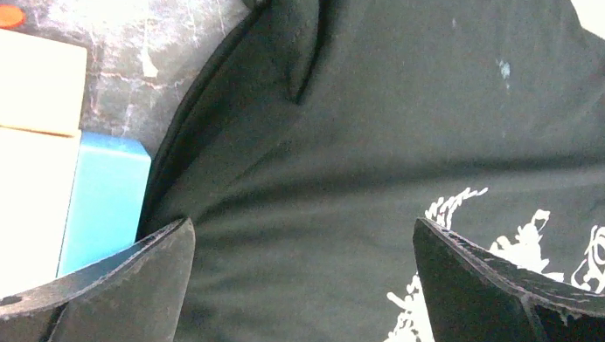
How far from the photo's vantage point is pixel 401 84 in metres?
0.190

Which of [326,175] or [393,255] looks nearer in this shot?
[326,175]

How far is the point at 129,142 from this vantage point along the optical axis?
13.2 centimetres

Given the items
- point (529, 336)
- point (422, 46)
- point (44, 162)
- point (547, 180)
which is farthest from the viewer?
point (547, 180)

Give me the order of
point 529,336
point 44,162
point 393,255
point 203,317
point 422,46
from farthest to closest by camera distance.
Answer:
point 393,255, point 422,46, point 203,317, point 44,162, point 529,336

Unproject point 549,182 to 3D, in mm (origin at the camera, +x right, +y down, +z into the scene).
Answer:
(183, 9, 275)

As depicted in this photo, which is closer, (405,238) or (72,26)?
(72,26)

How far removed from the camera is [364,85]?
178mm

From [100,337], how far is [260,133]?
0.096m

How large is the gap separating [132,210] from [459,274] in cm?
9.8

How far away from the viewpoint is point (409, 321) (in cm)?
23.9

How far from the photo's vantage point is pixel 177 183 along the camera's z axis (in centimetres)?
14.8

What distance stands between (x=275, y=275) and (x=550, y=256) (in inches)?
10.03

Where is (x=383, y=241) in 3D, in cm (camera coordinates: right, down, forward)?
(4.5, 3.9, 20.9)

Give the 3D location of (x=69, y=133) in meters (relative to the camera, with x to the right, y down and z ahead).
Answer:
(-0.067, -0.011, 0.110)

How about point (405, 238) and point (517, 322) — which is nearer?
point (517, 322)

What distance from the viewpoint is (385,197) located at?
0.202 meters

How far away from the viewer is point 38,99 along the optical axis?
0.105 m

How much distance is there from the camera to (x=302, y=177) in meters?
0.174

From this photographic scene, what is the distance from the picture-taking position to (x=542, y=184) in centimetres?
27.2

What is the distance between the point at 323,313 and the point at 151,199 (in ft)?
0.361

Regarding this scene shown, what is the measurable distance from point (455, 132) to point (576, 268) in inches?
9.12

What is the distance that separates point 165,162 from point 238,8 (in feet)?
0.216
